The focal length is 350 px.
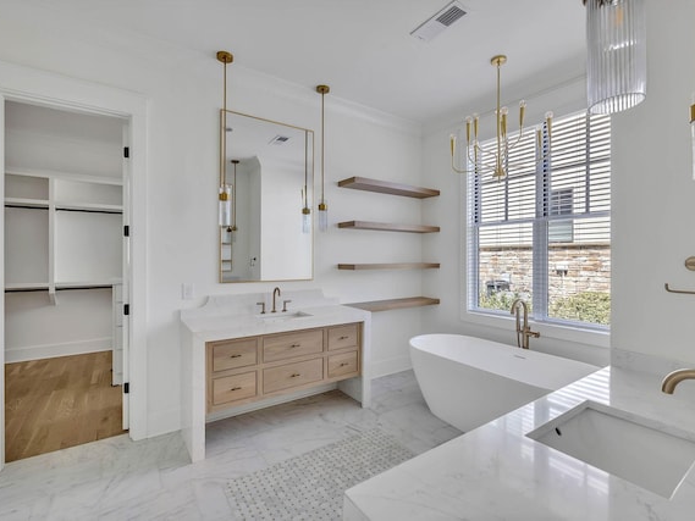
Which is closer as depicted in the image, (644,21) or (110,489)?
(644,21)

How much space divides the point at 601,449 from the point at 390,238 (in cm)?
288

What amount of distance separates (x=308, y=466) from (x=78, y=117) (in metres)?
4.15

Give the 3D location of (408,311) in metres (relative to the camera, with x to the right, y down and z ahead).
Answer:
(0.70, 0.59, 4.05)

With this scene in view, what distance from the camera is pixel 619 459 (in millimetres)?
1202

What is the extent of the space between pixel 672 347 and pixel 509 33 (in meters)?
2.13

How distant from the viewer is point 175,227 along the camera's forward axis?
2701 millimetres

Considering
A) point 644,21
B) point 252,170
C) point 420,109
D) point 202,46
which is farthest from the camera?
point 420,109

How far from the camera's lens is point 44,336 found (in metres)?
4.33

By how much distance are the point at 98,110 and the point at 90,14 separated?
22.4 inches

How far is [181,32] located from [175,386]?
2.54 m

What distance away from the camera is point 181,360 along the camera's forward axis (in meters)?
2.71

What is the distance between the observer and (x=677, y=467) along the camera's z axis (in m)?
1.11

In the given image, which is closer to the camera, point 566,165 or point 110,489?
point 110,489

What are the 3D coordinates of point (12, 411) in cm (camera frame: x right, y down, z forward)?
(-272, 123, 291)

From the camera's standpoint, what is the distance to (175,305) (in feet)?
8.90

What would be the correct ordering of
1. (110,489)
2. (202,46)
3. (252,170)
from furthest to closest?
(252,170)
(202,46)
(110,489)

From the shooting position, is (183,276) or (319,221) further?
(319,221)

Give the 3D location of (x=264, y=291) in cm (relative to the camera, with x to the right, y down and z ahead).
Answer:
(-73, 27, 311)

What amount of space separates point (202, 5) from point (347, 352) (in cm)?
264

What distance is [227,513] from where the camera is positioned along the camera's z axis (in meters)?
1.82

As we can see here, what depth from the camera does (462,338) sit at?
3.32m

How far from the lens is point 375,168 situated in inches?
150
